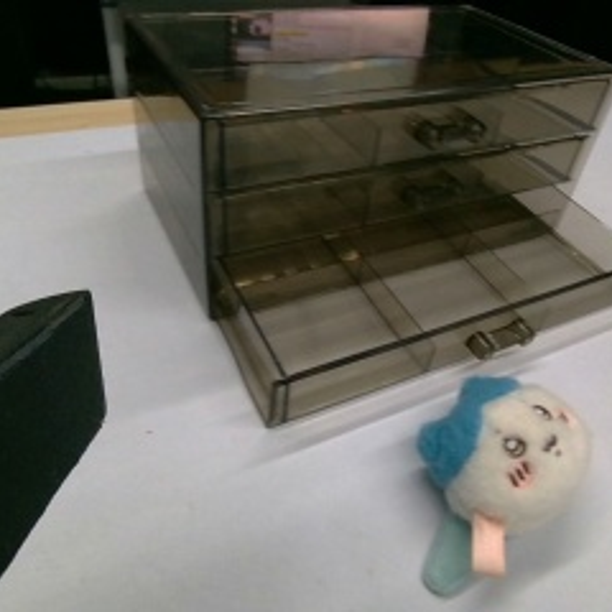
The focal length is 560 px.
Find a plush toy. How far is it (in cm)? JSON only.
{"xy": [506, 452], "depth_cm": 18.9}
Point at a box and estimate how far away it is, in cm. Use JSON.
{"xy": [365, 133], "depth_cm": 24.1}
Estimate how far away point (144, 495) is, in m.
0.20
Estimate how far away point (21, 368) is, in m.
0.07
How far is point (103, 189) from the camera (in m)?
0.34
